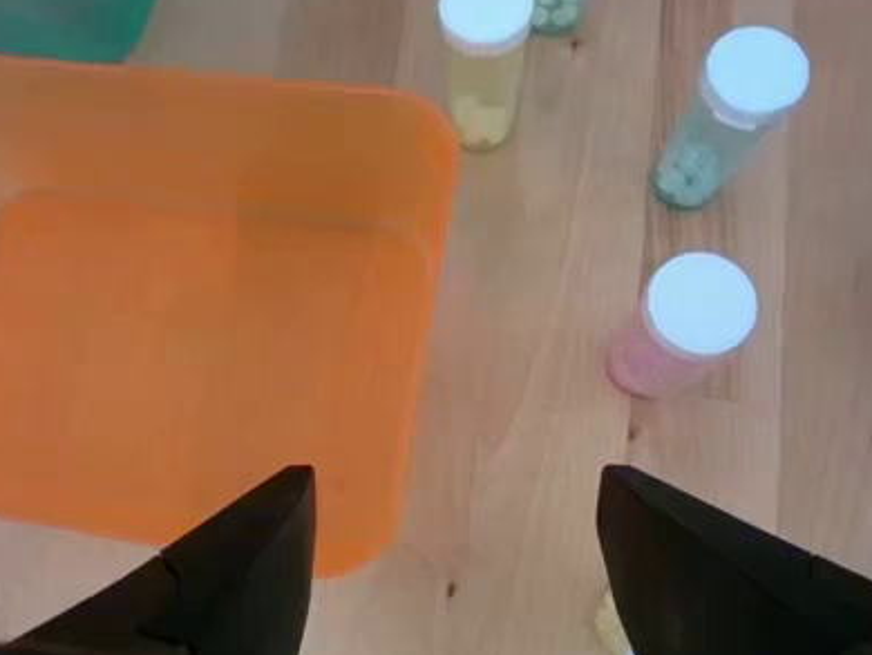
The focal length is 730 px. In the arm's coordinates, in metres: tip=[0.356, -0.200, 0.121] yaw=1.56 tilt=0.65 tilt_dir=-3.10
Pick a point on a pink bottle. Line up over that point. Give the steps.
Pink bottle: pixel (692, 325)
Going straight down, the gripper lands at: (437, 557)
Error right in the picture ≈ 0.062 m
Error up in the picture ≈ 0.051 m
Picture right, in the arm's axes = (cos(yaw), sin(yaw)) = (cos(1.56), sin(1.56)) = (0.011, 1.000)
Picture up, in the arm's axes = (-sin(yaw), cos(yaw)) = (-1.000, 0.011)
Move = error right × picture right + error up × picture up = 0.062 × (0.011, 1.000) + 0.051 × (-1.000, 0.011) = (-0.050, 0.063) m
Target = tip + move = (0.356, -0.200) + (-0.050, 0.063) = (0.306, -0.137) m
Length of the move = √((-0.050)² + 0.063²) = 0.080 m
Lined up already (within 0.02 m)? 0.080 ≥ 0.02, so no
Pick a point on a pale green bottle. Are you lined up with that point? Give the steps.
Pale green bottle: pixel (734, 108)
Going straight down, the gripper lands at: (437, 557)
Error right in the picture ≈ 0.080 m
Error up in the picture ≈ 0.111 m
Picture right, in the arm's axes = (cos(yaw), sin(yaw)) = (cos(1.56), sin(1.56)) = (0.011, 1.000)
Picture up, in the arm's axes = (-sin(yaw), cos(yaw)) = (-1.000, 0.011)
Move = error right × picture right + error up × picture up = 0.080 × (0.011, 1.000) + 0.111 × (-1.000, 0.011) = (-0.110, 0.081) m
Target = tip + move = (0.356, -0.200) + (-0.110, 0.081) = (0.246, -0.119) m
Length of the move = √((-0.110)² + 0.081²) = 0.137 m
Lined up (within 0.02 m)? 0.137 ≥ 0.02, so no
